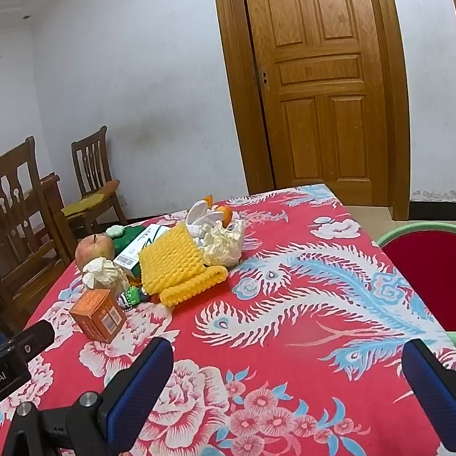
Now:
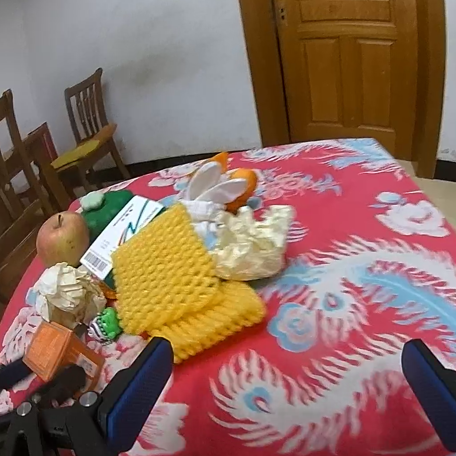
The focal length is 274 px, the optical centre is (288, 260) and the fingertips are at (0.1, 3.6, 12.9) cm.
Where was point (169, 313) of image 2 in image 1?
[173, 278]
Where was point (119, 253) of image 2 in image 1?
[143, 251]
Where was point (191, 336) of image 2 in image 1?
[185, 289]
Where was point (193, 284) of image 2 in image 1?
[188, 262]
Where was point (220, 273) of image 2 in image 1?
[205, 261]
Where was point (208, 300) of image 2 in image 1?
[196, 269]
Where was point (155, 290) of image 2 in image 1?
[166, 267]
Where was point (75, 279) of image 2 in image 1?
[113, 266]
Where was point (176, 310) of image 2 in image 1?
[177, 276]
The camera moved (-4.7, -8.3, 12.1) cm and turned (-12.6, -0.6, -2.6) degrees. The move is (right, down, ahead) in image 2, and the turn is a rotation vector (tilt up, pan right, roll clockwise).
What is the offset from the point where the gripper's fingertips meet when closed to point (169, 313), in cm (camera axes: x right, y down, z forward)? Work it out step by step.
Same point in image 1: (173, 278)
Lens distortion: large, but it has little effect on this depth
Without the rotation = (173, 278) rotated by (12.6, 0.6, 2.6) degrees = (176, 212)
Parallax in y = 212 − 313 = -101 px
Pixels from centre = 212 − 260 = -48 px
Depth = (focal length × move down − pixels from centre × move ahead) ÷ parallax = (274 × (-8.3) − (-48) × 12.1) ÷ (-101) = (-2274.2 − (-580.8)) ÷ (-101) = -1693.4 ÷ (-101) = 16.8 cm
Right of the camera ≈ -7.9 cm
Down from the camera ≈ 3.5 cm
From the fingertips = (right, down, depth) − fingertips = (-7.9, 3.5, 16.8) − (0.1, 3.6, 12.9) = (-8.0, -0.1, 3.9) cm
Between the fingers? no
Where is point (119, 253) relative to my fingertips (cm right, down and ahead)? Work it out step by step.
Same point in image 1: (143, 251)
Lens distortion: large, but it has little effect on this depth
Without the rotation = (143, 251) rotated by (12.6, 0.6, 2.6) degrees = (144, 183)
Parallax in y = 183 − 253 = -70 px
Pixels from centre = 183 − 260 = -77 px
Depth = (focal length × move down − pixels from centre × move ahead) ÷ parallax = (274 × (-8.3) − (-77) × 12.1) ÷ (-70) = (-2274.2 − (-931.7)) ÷ (-70) = -1342.5 ÷ (-70) = 19.2 cm
Right of the camera ≈ -13.8 cm
Down from the camera ≈ -0.6 cm
From the fingertips = (right, down, depth) − fingertips = (-13.8, -0.6, 19.2) − (0.1, 3.6, 12.9) = (-13.9, -4.2, 6.3) cm
Between the fingers? no
